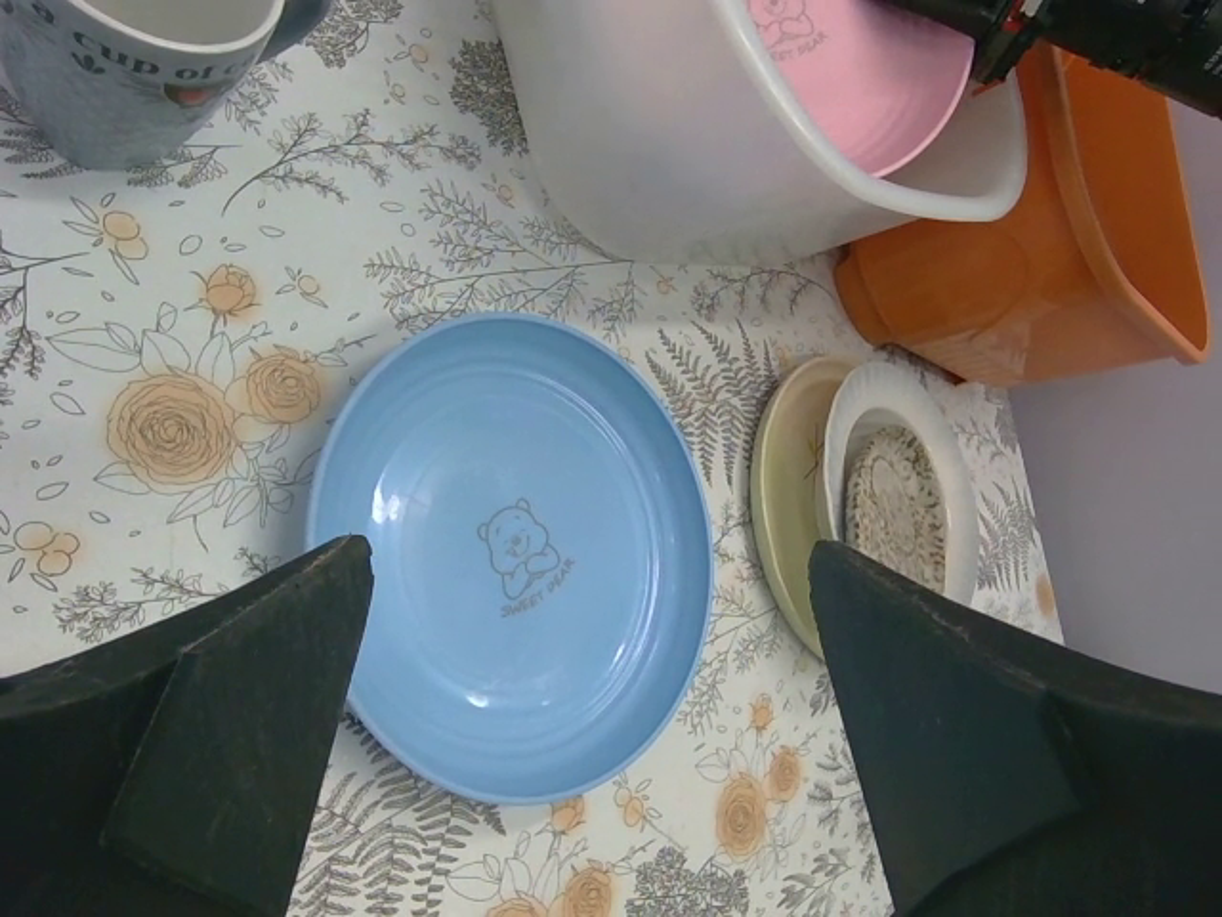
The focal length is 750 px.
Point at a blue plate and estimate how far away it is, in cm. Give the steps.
Position in the image: (516, 476)
Opposite edges: (454, 321), (577, 794)
Size in the image = √((577 - 454)² + (794 - 321)²) = 489 px
True size ≈ 19.5 cm
Distance from the camera = focal length × true size / size in the image = 750 × 19.5 / 489 = 29.9 cm
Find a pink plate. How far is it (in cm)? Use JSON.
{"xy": [875, 71], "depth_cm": 38.6}
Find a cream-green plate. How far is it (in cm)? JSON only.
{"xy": [787, 457], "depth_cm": 45.8}
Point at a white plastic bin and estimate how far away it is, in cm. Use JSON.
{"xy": [676, 151], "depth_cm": 30.6}
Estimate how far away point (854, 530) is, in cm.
42.0
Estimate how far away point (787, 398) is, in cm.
46.6
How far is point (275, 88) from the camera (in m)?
0.30
